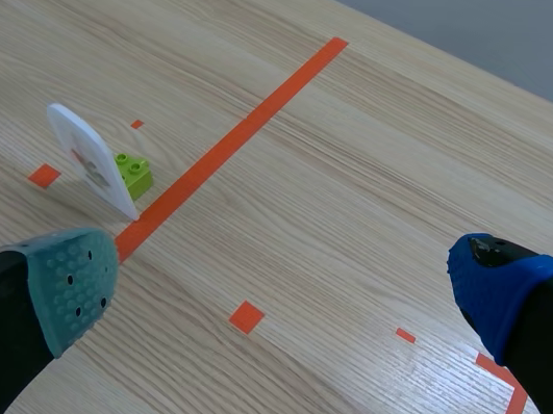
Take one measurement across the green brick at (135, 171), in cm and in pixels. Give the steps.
Real span ≈ 3.5 cm
Opposite edges: (128, 154), (144, 192)
Span in pixels = √((144 - 128)² + (192 - 154)²) = 41 px
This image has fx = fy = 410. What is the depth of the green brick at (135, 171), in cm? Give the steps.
Depth = focal length × real span / span in pixels = 410 × 3.5 / 41 = 35.0 cm
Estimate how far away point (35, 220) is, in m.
0.324
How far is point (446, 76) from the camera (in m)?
0.460
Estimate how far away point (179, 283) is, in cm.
31.1
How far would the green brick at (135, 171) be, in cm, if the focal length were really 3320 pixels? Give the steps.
Depth = focal length × real span / span in pixels = 3320 × 3.5 / 41 = 283.4 cm
